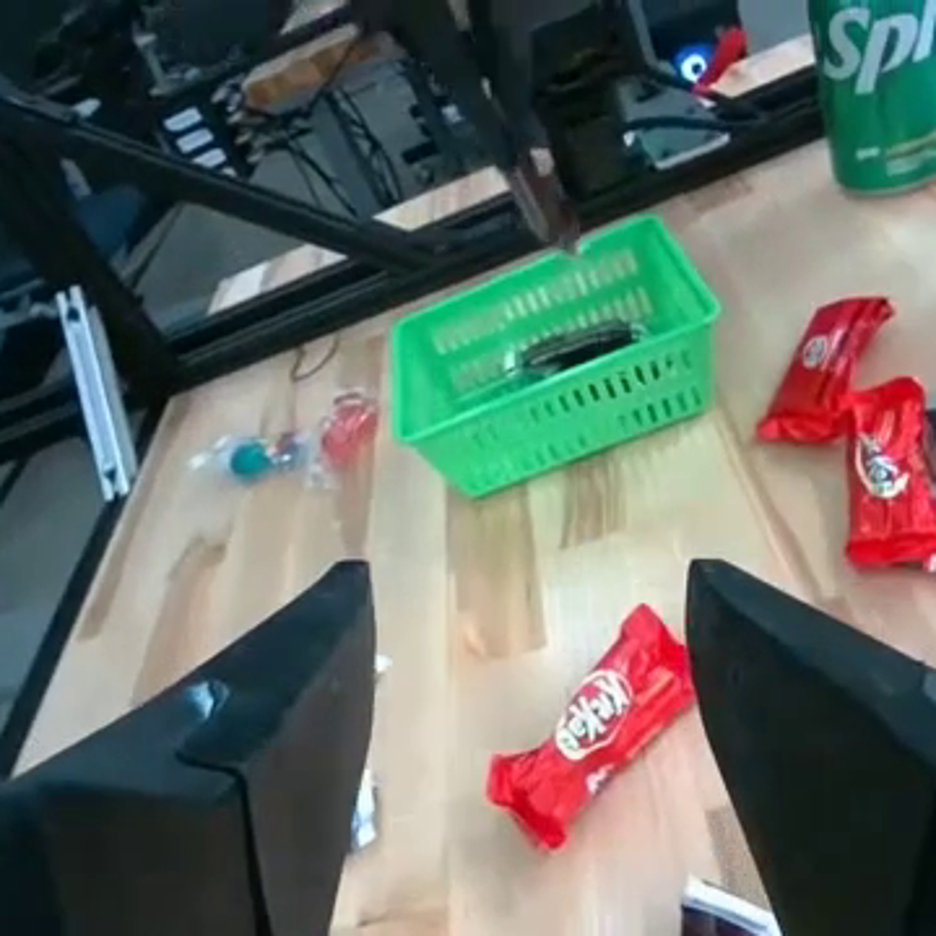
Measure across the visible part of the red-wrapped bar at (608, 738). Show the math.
True span: about 2.9 cm
Edge pixels: (567, 700), (633, 762)
Span in the image = sqrt((633 - 567)^2 + (762 - 700)^2) = 91 px
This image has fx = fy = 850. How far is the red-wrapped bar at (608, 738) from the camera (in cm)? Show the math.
Distance = focal length * true span / span in the image = 850 * 2.9 / 91 = 27.1 cm
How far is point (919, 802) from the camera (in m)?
0.062
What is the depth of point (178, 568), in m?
0.478
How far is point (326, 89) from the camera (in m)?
1.507
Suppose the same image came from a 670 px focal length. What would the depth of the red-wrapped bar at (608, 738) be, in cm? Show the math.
Distance = focal length * true span / span in the image = 670 * 2.9 / 91 = 21.4 cm
